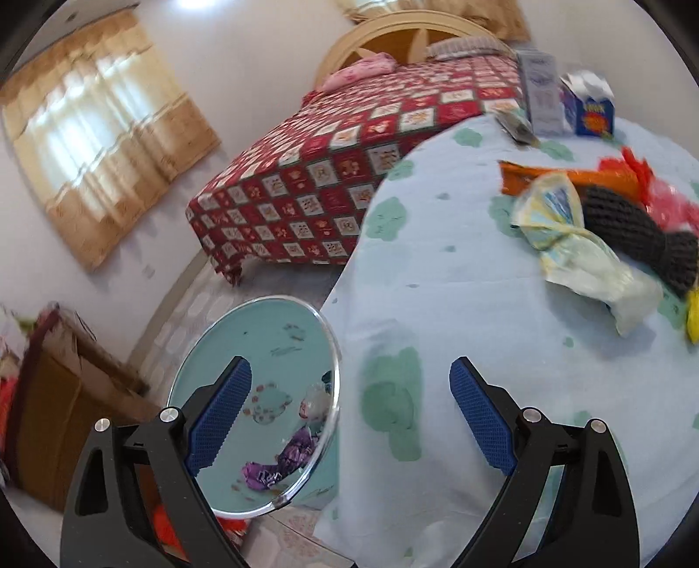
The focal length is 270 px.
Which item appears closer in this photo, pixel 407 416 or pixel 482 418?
pixel 482 418

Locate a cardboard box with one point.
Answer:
(66, 393)

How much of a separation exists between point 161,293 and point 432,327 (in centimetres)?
215.0

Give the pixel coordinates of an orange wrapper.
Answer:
[611,181]

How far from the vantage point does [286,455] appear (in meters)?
0.28

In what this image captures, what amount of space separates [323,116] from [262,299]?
102.8cm

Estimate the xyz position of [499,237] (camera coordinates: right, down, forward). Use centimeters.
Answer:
(12.1, -4.0, 19.2)

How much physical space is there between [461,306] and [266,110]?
120.90 inches

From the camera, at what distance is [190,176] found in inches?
70.91

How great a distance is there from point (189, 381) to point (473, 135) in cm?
49.8

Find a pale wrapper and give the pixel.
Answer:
[581, 254]

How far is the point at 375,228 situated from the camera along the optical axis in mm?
252

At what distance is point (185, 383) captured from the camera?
25.9 cm

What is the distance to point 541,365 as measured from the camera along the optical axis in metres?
0.11

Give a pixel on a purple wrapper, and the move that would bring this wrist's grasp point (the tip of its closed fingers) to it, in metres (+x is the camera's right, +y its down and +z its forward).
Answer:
(280,463), offset (-0.085, 0.182, 0.142)

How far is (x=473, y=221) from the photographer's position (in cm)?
21.3

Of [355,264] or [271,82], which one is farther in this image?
[271,82]

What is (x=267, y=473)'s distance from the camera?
0.25 meters

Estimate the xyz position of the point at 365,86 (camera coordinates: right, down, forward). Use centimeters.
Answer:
(9.7, -129.8, 138.4)

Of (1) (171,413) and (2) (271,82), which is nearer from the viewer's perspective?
(1) (171,413)

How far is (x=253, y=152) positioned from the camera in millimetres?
1077
